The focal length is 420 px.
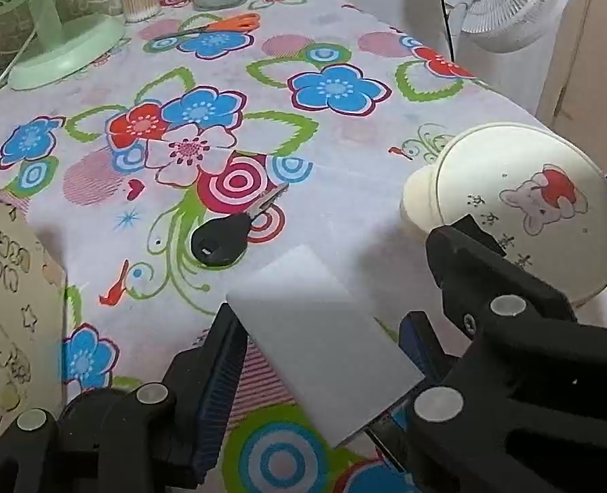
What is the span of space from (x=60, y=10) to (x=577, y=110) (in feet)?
4.471

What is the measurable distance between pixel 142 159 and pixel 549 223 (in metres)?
0.268

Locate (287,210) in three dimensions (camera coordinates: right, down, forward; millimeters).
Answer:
(-9, -21, 248)

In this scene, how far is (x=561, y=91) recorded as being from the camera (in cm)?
107.0

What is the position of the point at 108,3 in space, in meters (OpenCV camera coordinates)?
(-0.303, -0.361, 0.503)

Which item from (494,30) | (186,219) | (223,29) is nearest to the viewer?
(186,219)

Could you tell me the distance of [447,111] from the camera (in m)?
0.300

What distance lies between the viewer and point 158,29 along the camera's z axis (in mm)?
449

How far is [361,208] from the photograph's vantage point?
0.803ft

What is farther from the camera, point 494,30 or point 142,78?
point 494,30

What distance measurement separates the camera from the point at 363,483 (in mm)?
154

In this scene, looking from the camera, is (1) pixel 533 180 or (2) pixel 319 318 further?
(1) pixel 533 180

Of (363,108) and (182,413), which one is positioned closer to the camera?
(182,413)

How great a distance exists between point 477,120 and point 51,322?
0.317 meters

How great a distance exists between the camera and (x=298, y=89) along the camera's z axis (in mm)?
331

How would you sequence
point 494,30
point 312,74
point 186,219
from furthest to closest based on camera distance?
1. point 494,30
2. point 312,74
3. point 186,219

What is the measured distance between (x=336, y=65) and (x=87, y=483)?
362mm

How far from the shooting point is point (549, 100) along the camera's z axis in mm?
1133

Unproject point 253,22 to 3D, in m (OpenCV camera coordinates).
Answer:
(-0.059, -0.256, 0.429)

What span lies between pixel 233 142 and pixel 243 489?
0.742 feet

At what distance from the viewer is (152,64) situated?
0.385 meters

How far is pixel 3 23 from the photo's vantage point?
43.4 cm
